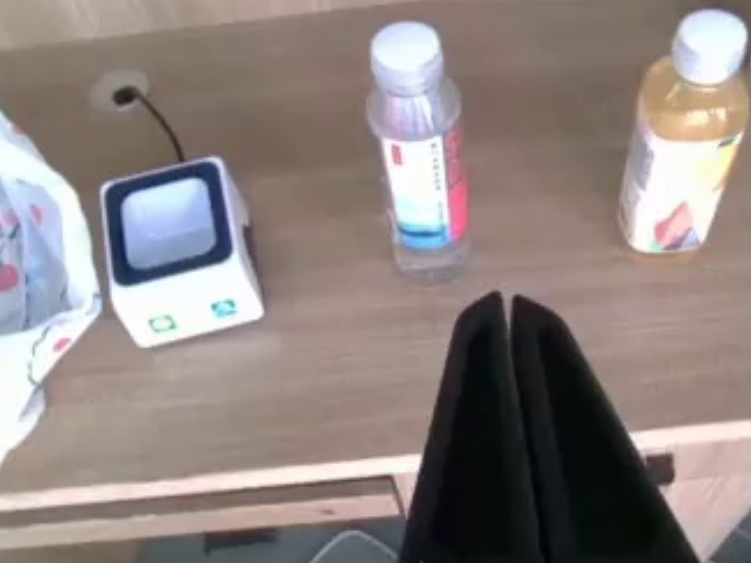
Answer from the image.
1. I'm about to grab the yellow-drink bottle. How wide is it? Answer in a sentence.
The span of the yellow-drink bottle from edge to edge is 65 mm.
2. Can you tell how far the yellow-drink bottle is from the camera? Answer in a sentence.
From the lens, the yellow-drink bottle is about 462 mm away.
3. Measure the straight-line distance from the scanner to the yellow-drink bottle. Answer in a sentence.
The Euclidean distance from the scanner to the yellow-drink bottle measures 334 mm.
